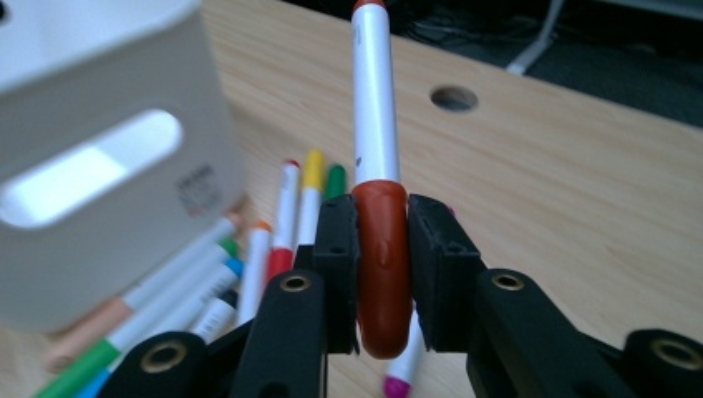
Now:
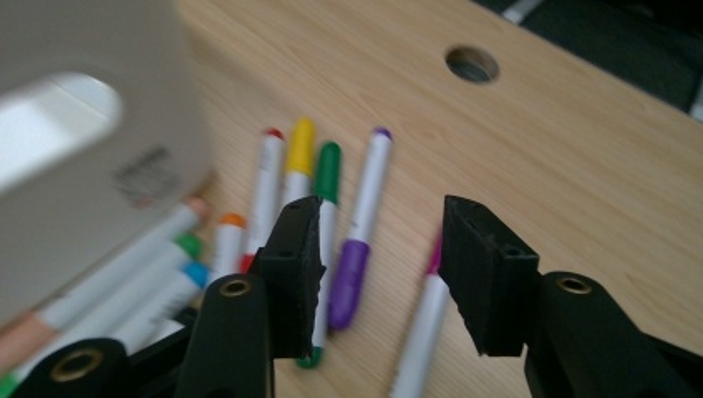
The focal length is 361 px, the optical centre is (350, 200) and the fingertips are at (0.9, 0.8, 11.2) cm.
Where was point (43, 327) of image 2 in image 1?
[124, 307]
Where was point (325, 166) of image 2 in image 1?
[333, 183]
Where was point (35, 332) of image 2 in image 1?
[119, 311]
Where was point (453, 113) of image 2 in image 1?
[439, 136]
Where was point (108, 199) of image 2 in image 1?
[171, 206]
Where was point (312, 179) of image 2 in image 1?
[322, 193]
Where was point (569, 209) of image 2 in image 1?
[549, 200]
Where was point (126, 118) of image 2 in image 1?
[186, 141]
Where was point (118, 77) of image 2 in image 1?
[181, 112]
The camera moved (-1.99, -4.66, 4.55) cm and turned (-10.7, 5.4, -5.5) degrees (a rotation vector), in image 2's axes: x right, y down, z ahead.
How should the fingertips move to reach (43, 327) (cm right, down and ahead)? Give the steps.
Match in image 1: (124, 307)
Lens distortion: small
Corrected for the turn = (124, 307) rotated by (10.7, -5.4, 5.5) degrees = (76, 217)
Disparity in y = 217 - 327 = -110 px
Pixels from centre = 217 - 200 = 17 px
Depth = (focal length * move down - pixels from centre * move ahead) / disparity = (361 * (-4.66) - 17 * 4.55) / (-110) = (-1682.26 - 77.35) / (-110) = -1759.61 / (-110) = 16.0 cm
Right of the camera = (x - centre x) * depth / focal length = (43 - 350) * 16.0 / 361 = -13.6 cm
Down from the camera = (y - centre y) * depth / focal length = (327 - 200) * 16.0 / 361 = 5.6 cm
Offset = (right, down, depth) - fingertips = (-13.6, 5.6, 16.0) - (0.9, 0.8, 11.2) = (-14.5, 4.8, 4.8) cm
Would closing now pinch that exact spot? no
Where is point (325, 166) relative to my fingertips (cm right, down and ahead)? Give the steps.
Match in image 1: (333, 183)
Lens distortion: small
Corrected for the turn = (333, 183) rotated by (10.7, -5.4, 5.5) degrees = (303, 110)
Disparity in y = 110 - 166 = -56 px
Pixels from centre = 110 - 200 = -90 px
Depth = (focal length * move down - pixels from centre * move ahead) / disparity = (361 * (-4.66) - (-90) * 4.55) / (-56) = (-1682.26 - (-409.5)) / (-56) = -1272.76 / (-56) = 22.7 cm
Right of the camera = (x - centre x) * depth / focal length = (325 - 350) * 22.7 / 361 = -1.6 cm
Down from the camera = (y - centre y) * depth / focal length = (166 - 200) * 22.7 / 361 = -2.1 cm
Offset = (right, down, depth) - fingertips = (-1.6, -2.1, 22.7) - (0.9, 0.8, 11.2) = (-2.5, -2.9, 11.5) cm
Would closing now pinch that exact spot? no
